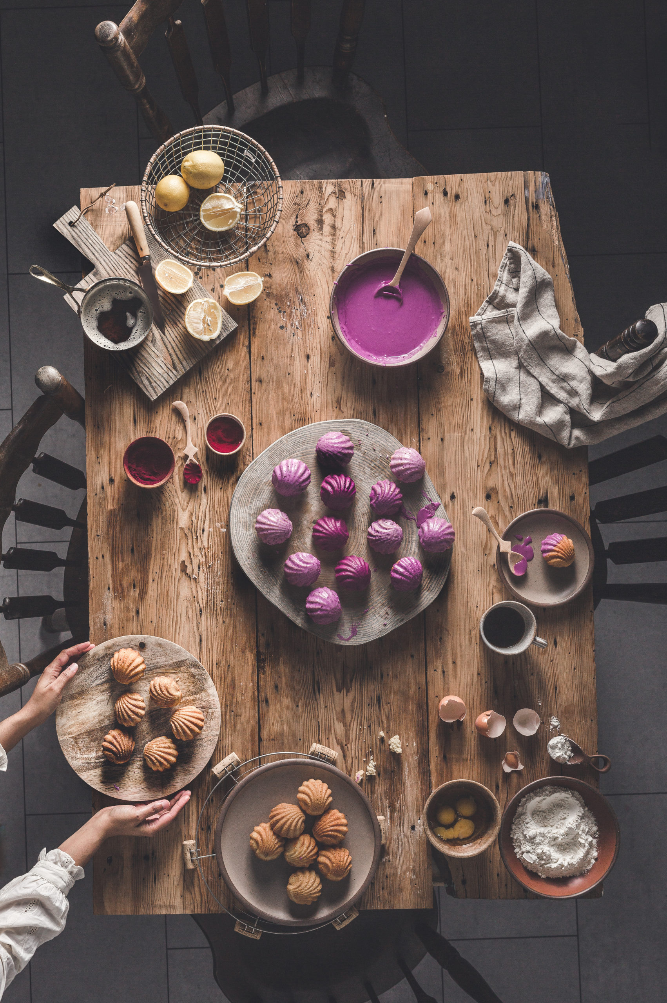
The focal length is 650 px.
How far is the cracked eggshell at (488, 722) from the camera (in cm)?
236.3
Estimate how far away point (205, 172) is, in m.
2.307
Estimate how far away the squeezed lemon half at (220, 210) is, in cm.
235.4
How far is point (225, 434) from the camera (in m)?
2.398
